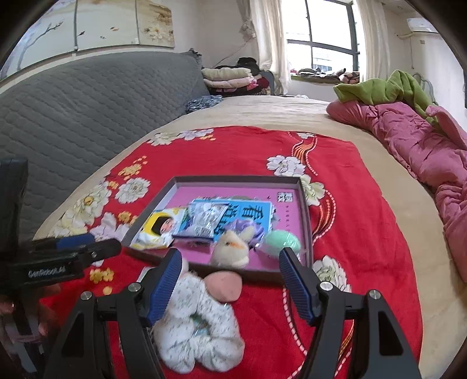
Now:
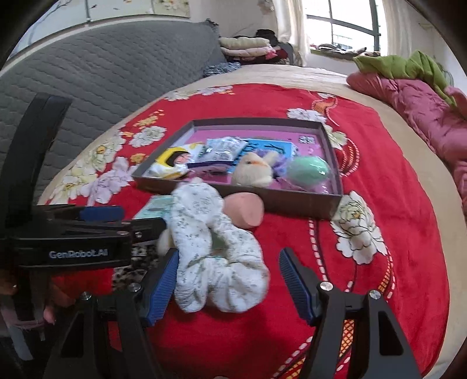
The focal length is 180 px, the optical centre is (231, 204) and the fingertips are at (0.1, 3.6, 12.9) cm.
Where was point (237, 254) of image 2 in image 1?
[217, 332]
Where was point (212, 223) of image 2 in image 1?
[195, 311]
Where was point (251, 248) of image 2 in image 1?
[228, 327]
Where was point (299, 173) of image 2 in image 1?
[274, 249]
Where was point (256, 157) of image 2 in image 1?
[234, 237]
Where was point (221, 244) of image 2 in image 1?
[205, 323]
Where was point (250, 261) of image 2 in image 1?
[227, 337]
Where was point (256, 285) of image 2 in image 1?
[233, 355]
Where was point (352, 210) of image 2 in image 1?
[323, 277]
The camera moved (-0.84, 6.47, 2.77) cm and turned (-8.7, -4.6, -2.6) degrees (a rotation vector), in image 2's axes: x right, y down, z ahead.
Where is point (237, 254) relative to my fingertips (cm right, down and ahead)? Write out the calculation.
Match in image 1: (217, 332)
Lens distortion: too large to triangulate
Estimated depth ≈ 13.4 cm
Right of the camera ≈ 0.4 cm
Down from the camera ≈ 3.9 cm
From the fingertips = (right, down, depth) - fingertips = (0.4, 3.9, 13.4) - (0.1, 3.6, 12.9) = (0.3, 0.3, 0.5) cm
Would closing now pinch that exact spot? yes
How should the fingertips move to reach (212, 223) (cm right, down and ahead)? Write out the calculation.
Match in image 1: (195, 311)
Lens distortion: too large to triangulate
Estimated depth ≈ 14.6 cm
Right of the camera = (x - centre x) * depth / focal length = (212 - 231) * 14.6 / 180 = -1.5 cm
Down from the camera = (y - centre y) * depth / focal length = (223 - 204) * 14.6 / 180 = 1.5 cm
From the fingertips = (right, down, depth) - fingertips = (-1.5, 1.5, 14.6) - (0.1, 3.6, 12.9) = (-1.6, -2.1, 1.7) cm
Would closing now pinch that exact spot? no
